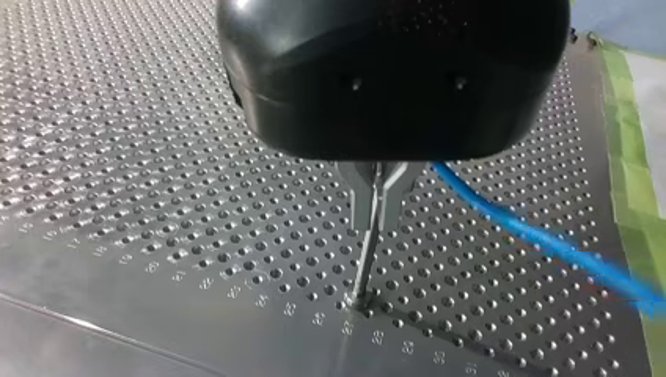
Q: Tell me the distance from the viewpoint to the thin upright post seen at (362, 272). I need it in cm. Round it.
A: ~30 cm
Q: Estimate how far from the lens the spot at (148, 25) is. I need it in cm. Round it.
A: ~61 cm
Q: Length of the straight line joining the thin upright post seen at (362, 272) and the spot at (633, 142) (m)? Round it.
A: ~0.39 m
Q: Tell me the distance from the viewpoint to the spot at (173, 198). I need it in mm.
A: ~381 mm
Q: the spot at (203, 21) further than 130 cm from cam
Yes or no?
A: no
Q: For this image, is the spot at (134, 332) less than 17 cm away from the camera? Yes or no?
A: no
